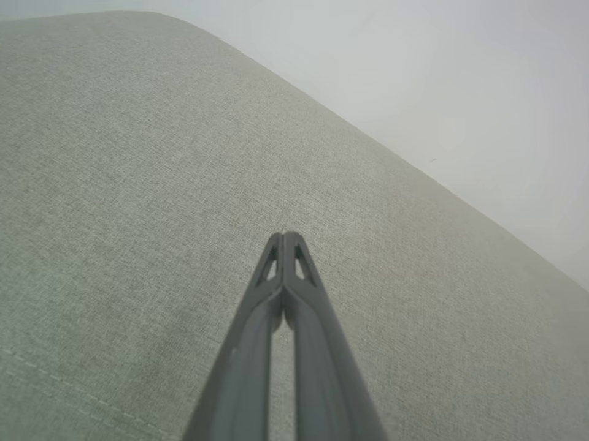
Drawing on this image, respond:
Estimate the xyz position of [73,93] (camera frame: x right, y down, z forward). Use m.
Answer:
(-0.171, -0.099, 0.219)

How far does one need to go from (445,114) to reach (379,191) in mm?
361

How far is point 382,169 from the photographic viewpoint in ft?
1.264

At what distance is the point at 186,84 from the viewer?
0.979 feet

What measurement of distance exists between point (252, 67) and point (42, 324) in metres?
0.412

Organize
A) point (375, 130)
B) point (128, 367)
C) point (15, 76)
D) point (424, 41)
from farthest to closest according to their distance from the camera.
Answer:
point (375, 130) → point (424, 41) → point (15, 76) → point (128, 367)

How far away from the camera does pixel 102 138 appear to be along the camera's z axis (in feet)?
0.670

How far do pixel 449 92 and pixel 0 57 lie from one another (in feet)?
2.070

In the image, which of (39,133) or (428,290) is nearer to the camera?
(39,133)

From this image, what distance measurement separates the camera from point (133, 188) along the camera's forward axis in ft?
0.631

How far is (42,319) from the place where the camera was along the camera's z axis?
135mm

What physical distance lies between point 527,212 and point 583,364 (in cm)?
43.3

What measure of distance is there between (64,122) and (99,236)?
0.097 metres

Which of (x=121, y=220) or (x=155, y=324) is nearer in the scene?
(x=155, y=324)

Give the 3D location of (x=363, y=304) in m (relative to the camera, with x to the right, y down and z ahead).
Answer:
(0.051, 0.062, 0.222)

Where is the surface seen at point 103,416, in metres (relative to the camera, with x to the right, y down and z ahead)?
(-0.090, 0.093, 0.129)

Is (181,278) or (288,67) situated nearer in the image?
(181,278)

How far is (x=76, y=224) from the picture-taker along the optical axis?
0.537 feet

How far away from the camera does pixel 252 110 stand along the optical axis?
0.323 m

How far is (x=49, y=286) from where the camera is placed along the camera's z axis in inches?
5.63

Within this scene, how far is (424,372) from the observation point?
0.212 meters

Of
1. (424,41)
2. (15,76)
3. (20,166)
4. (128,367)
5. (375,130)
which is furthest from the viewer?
(375,130)

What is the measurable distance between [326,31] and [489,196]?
1.570 feet
